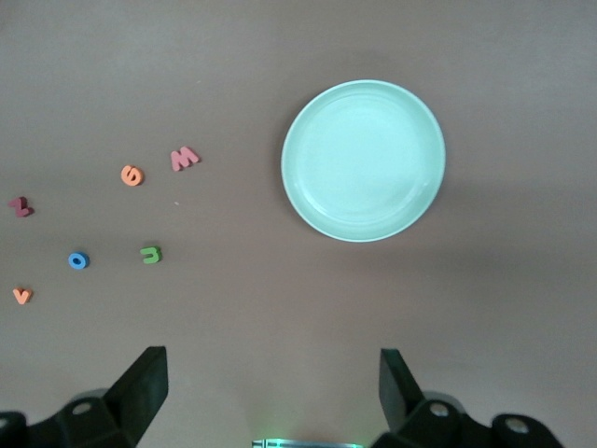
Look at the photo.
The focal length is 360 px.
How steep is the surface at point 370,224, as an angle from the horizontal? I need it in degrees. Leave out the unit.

32

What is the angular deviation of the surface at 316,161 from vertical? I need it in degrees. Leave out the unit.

84

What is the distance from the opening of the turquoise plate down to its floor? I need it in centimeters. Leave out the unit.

2.0

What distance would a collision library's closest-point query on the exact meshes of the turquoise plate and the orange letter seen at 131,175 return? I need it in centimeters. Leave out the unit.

18.8

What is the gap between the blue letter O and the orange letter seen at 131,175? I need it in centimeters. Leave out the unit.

12.9

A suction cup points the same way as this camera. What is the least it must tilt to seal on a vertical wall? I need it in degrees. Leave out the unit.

72

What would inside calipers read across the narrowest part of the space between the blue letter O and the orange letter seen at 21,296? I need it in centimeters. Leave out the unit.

8.8

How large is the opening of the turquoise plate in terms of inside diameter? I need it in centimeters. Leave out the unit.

18.9

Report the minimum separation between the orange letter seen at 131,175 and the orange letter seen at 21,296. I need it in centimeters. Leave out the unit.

24.1

